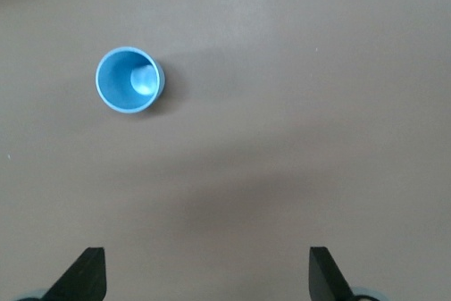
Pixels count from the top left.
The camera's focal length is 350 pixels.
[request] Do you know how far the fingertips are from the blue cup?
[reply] about 41.1 centimeters
